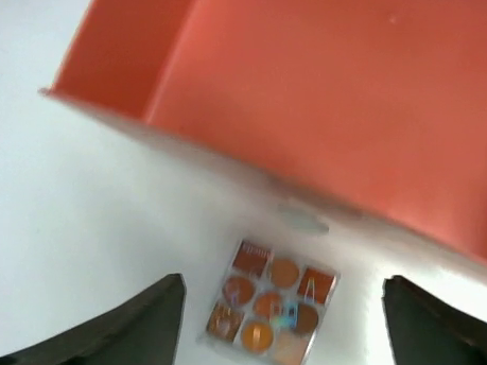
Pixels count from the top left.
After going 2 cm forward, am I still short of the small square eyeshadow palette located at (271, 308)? yes
